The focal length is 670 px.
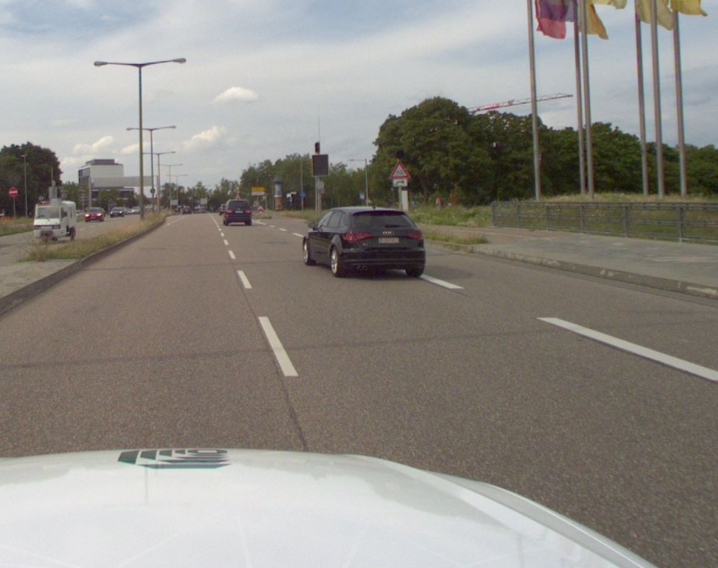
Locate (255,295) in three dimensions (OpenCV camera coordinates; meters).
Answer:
(-1.71, 0.20, 10.86)

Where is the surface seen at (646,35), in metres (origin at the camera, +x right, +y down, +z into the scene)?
(17.75, -16.15, 48.97)

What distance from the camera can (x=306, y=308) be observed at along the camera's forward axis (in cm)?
977

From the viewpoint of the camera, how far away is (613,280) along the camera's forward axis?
14.3 meters

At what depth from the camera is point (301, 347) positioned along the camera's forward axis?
7.21 m

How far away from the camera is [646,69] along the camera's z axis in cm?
4918

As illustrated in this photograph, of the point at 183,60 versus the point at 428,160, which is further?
the point at 428,160

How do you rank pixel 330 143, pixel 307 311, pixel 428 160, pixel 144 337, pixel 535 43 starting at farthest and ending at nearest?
pixel 428 160, pixel 330 143, pixel 535 43, pixel 307 311, pixel 144 337

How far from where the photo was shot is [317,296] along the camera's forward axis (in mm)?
11121

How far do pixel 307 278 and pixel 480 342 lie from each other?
605 cm

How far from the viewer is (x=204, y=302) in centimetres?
997

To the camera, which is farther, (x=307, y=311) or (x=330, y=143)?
(x=330, y=143)

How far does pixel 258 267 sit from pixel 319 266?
1.39 m

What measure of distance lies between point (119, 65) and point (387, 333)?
35.7m

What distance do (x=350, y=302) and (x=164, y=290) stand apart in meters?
3.15

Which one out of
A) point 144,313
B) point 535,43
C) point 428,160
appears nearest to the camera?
point 144,313

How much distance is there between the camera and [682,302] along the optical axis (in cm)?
1163

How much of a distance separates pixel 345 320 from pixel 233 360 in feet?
8.72

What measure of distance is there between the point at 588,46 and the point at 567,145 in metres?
45.7

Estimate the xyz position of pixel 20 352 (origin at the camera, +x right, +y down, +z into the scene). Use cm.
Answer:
(-339, 75, 626)

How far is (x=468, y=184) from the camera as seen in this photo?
248ft

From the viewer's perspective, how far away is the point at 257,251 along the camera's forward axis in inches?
819

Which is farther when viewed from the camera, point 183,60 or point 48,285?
point 183,60
